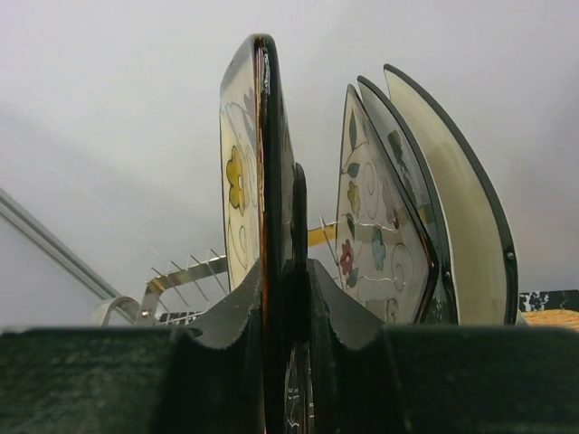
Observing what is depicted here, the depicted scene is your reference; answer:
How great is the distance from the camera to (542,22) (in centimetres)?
36.5

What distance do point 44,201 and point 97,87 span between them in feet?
1.064

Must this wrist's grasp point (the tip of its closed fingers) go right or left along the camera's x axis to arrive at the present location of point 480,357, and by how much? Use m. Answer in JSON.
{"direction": "right", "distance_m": 0.019}

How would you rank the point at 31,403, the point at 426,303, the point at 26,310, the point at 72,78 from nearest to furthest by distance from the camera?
1. the point at 31,403
2. the point at 426,303
3. the point at 72,78
4. the point at 26,310

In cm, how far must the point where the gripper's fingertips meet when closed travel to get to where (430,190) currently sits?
7.8

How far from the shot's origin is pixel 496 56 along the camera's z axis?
0.392 metres

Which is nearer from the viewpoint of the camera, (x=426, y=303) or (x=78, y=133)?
(x=426, y=303)

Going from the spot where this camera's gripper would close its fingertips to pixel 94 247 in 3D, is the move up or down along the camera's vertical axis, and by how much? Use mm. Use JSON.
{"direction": "down", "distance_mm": 39}

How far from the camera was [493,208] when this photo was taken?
14.8cm

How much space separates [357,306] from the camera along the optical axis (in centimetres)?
9.3

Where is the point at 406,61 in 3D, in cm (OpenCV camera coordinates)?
(13.2, -18.6, 41.0)

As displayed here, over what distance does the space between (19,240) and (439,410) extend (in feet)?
2.954

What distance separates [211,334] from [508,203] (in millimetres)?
573

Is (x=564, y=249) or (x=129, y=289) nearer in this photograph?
(x=564, y=249)

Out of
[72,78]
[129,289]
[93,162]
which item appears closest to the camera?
[72,78]

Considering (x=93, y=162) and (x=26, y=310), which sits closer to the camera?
(x=93, y=162)

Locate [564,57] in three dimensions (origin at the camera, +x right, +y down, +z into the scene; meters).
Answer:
(0.296, -0.179, 0.383)

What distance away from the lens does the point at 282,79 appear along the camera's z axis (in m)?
0.447

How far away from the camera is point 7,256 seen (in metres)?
0.697

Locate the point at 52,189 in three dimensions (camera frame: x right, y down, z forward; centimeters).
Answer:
(-45.2, -5.9, 65.8)

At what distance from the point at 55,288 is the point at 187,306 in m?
0.296

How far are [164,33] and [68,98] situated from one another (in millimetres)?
195

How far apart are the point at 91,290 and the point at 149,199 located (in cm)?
38.5

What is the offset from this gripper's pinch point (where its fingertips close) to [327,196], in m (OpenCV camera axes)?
(0.058, -0.058, 0.420)

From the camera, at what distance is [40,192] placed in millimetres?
669

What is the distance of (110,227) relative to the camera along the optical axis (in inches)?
28.14

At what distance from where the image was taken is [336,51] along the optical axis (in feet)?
1.359
